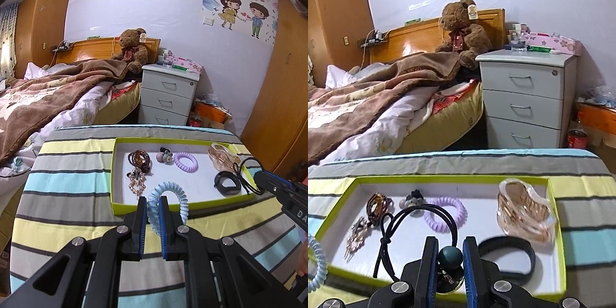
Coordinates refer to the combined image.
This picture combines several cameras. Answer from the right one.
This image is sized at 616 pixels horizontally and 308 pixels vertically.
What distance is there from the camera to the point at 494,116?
1.081 metres

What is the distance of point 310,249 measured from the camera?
19.9cm

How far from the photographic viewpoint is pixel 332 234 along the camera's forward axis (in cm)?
24.4

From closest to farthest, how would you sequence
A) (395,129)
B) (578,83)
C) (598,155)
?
(395,129) → (598,155) → (578,83)

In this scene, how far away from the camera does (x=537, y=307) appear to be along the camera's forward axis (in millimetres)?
62

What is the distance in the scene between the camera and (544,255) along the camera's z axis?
20.4 centimetres

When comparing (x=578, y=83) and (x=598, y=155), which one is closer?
(x=598, y=155)

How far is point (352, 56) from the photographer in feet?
6.125

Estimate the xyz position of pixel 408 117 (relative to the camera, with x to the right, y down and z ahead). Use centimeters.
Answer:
(-19.7, -13.8, 80.9)

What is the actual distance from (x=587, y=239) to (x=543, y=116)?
0.792 metres

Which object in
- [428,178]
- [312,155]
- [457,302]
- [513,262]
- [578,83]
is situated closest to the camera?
[457,302]

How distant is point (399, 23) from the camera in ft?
5.692

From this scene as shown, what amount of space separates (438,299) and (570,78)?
104.2 centimetres

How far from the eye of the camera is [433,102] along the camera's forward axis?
95.2 centimetres

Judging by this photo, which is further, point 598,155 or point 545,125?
point 598,155

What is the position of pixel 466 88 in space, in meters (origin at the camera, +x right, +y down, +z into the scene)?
(0.024, -0.321, 1.059)

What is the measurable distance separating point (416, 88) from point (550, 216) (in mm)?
829

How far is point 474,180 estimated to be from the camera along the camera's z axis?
0.283 metres

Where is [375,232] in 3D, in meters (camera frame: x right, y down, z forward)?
(-0.109, 0.097, 0.253)

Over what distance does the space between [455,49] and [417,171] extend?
992 millimetres

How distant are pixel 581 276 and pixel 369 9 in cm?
256.5

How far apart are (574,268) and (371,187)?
29.2cm

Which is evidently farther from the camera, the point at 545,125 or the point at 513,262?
the point at 545,125
